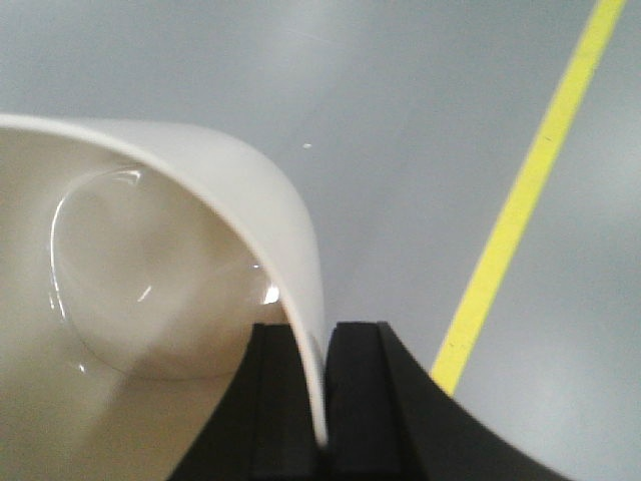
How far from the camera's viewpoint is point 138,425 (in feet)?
0.57

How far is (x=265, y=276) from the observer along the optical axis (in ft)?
0.57

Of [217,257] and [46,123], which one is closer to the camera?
[46,123]

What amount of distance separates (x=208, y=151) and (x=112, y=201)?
0.08m

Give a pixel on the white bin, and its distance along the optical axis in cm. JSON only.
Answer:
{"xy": [151, 291], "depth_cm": 19.5}

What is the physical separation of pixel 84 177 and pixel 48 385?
0.07 metres

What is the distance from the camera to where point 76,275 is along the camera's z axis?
0.18 metres

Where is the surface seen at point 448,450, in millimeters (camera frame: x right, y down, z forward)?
(17, 31, 68)

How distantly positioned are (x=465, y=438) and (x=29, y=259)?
0.16 metres

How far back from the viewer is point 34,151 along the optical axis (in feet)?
0.49

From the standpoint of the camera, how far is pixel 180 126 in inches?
5.67

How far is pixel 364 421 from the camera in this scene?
83mm

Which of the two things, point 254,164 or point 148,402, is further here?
point 148,402

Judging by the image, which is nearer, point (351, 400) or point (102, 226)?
point (351, 400)

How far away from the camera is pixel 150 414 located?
179 millimetres

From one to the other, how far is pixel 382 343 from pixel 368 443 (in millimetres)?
24

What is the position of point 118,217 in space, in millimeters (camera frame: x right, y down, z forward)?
(-73, -2, 181)

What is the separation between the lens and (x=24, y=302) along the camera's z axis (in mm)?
174
